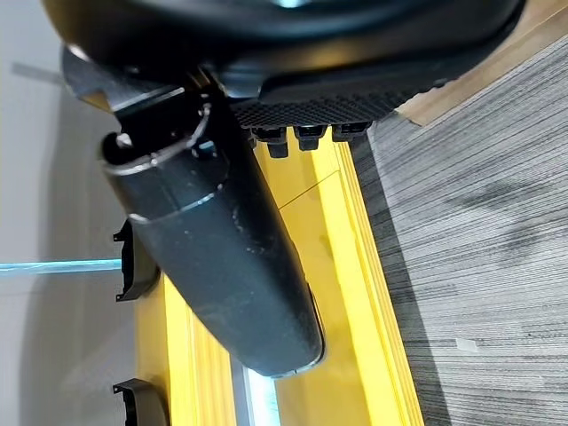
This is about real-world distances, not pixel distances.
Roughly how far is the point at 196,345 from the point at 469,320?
0.605 meters

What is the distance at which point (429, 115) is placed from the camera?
66.8cm

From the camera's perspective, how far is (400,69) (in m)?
0.053

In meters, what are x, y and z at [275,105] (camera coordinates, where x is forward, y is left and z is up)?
(0.064, 0.002, 0.028)

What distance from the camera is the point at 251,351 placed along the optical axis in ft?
0.312

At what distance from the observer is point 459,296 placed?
25.12 inches

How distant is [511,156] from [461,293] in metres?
0.322

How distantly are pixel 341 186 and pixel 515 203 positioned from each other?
1.202ft

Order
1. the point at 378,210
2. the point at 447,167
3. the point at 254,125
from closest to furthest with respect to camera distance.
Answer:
the point at 254,125 → the point at 447,167 → the point at 378,210

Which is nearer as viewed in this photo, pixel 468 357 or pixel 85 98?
pixel 85 98

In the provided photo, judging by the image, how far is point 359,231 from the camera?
0.643 meters

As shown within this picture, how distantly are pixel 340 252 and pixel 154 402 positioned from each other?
1.562 ft

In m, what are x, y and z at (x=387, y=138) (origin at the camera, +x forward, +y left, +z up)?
(0.820, -0.316, 0.254)

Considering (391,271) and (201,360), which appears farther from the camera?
(391,271)

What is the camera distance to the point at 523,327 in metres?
0.541

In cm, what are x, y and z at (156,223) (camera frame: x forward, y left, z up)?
(6.2, 3.0, 0.0)

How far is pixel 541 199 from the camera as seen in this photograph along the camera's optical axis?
0.533 meters

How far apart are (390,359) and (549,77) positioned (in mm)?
655

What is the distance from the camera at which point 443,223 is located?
2.226 feet

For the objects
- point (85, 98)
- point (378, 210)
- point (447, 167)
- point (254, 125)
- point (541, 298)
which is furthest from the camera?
point (378, 210)

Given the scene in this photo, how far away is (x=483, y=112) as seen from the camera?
0.622m

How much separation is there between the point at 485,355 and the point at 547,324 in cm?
14.0

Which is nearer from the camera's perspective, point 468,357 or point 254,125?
point 254,125
